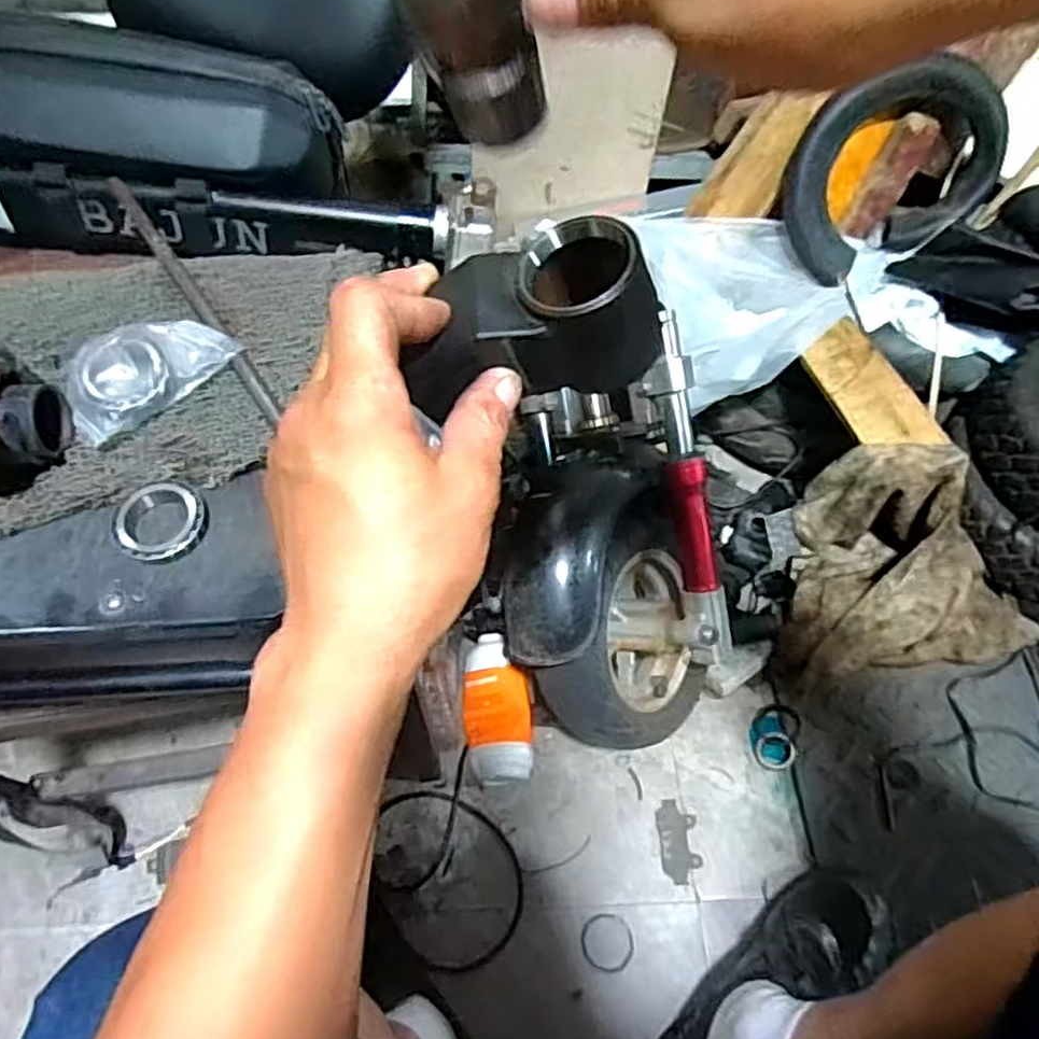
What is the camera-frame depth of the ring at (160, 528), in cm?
37.2
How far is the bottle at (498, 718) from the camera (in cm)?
84.7
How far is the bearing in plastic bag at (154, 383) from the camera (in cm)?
39.2
